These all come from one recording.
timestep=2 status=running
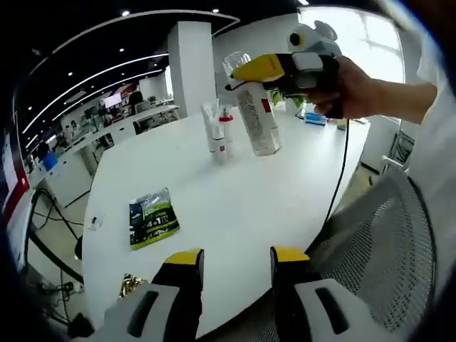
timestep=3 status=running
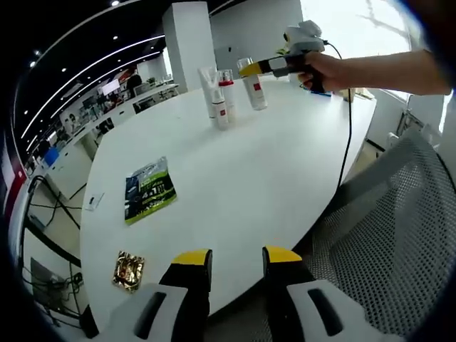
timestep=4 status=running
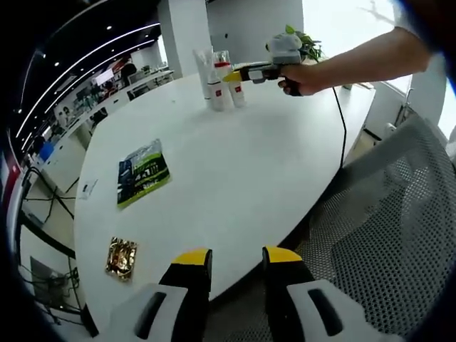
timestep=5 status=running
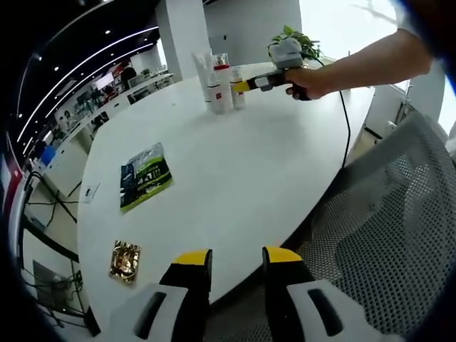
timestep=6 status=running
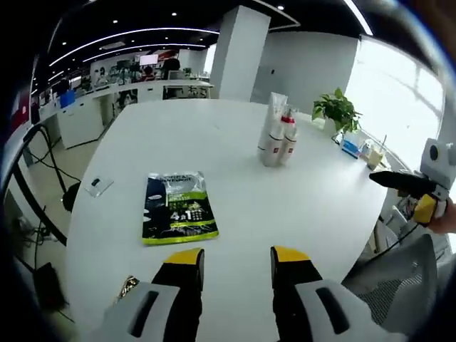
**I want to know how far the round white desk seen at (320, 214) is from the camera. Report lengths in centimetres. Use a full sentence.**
The camera sees the round white desk seen at (320, 214) at a depth of 28 cm.

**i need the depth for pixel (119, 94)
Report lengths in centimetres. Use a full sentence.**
From where the picture was taken, pixel (119, 94) is about 296 cm away.

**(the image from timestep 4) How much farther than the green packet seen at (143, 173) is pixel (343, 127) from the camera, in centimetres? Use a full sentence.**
Taking the green packet seen at (143, 173) as the reference, pixel (343, 127) is farther away by 5 cm.

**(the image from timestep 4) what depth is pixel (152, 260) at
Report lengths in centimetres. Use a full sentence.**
Seen from the camera, pixel (152, 260) lies at a depth of 14 cm.

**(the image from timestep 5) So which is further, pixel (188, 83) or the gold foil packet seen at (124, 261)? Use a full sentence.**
Between pixel (188, 83) and the gold foil packet seen at (124, 261), the one lying at greater depth is pixel (188, 83).

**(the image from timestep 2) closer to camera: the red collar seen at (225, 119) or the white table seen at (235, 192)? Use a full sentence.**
Checking the red collar seen at (225, 119) against the white table seen at (235, 192), the one with less depth is the white table.

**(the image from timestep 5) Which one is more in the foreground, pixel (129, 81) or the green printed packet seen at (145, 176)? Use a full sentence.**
Between the green printed packet seen at (145, 176) and pixel (129, 81), the nearer to the camera turns out to be the green printed packet seen at (145, 176).

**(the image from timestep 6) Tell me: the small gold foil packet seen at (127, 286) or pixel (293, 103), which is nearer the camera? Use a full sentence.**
Of pixel (293, 103) and the small gold foil packet seen at (127, 286), the one nearer the lens is the small gold foil packet seen at (127, 286).

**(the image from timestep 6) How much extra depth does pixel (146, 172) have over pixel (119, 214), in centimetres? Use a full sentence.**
The additional distance from the camera to pixel (146, 172), beyond pixel (119, 214), is 9 cm.

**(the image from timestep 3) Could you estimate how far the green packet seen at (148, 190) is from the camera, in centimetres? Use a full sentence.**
The green packet seen at (148, 190) appears at a camera distance of 26 cm.

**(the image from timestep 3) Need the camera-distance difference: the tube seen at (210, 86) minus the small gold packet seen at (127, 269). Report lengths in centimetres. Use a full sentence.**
The tube seen at (210, 86) is farther from the camera than the small gold packet seen at (127, 269) by 18 cm.

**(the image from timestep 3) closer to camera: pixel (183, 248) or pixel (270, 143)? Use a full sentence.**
Between pixel (183, 248) and pixel (270, 143), the one closer to the camera is pixel (183, 248).

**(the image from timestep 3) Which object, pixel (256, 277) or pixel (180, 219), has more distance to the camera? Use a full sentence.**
Between pixel (256, 277) and pixel (180, 219), the one lying at greater depth is pixel (180, 219).

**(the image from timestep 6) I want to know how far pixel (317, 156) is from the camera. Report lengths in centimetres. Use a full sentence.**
The photo places pixel (317, 156) at a depth of 53 cm.

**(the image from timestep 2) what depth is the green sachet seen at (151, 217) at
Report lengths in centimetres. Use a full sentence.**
The z-distance from the camera to the green sachet seen at (151, 217) is 28 cm.

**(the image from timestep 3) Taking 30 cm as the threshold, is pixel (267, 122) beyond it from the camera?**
Yes.

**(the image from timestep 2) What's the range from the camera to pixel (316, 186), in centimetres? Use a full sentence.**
The depth at pixel (316, 186) is 33 cm.

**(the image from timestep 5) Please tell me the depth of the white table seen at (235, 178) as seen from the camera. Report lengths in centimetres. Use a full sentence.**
The distance from the camera to the white table seen at (235, 178) is 22 cm.

